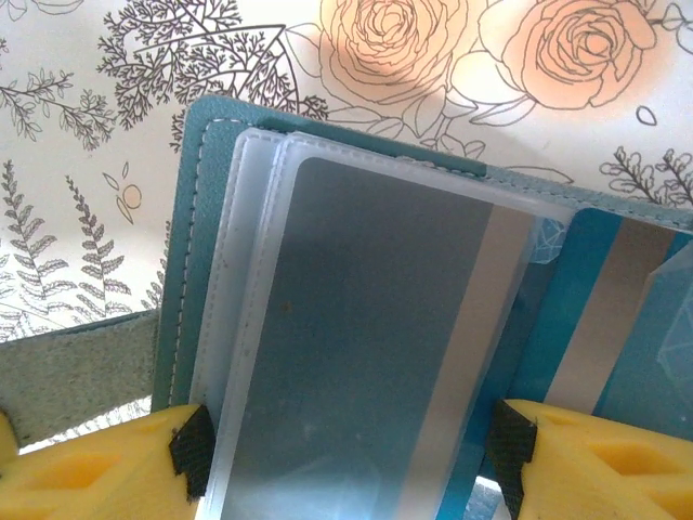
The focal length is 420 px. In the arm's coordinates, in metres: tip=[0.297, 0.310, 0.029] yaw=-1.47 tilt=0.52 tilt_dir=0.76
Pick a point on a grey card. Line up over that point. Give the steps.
Grey card: pixel (357, 348)
Where the gripper would land: (355, 420)
Error right in the picture ≈ 0.004 m
Error up in the picture ≈ 0.019 m
Picture right, in the arm's axes = (cos(yaw), sin(yaw)) = (cos(-1.47), sin(-1.47)) = (0.101, -0.995)
Picture up, in the arm's axes = (-sin(yaw), cos(yaw)) = (0.995, 0.101)
Move = error right * picture right + error up * picture up = 0.004 * (0.101, -0.995) + 0.019 * (0.995, 0.101) = (0.019, -0.002) m
Goal = tip + move = (0.297, 0.310) + (0.019, -0.002) = (0.316, 0.308) m
Distance to move = sqrt(0.019^2 + (-0.002)^2) = 0.019 m
Lined up to begin with (within 0.02 m)? 0.019 < 0.02, so yes
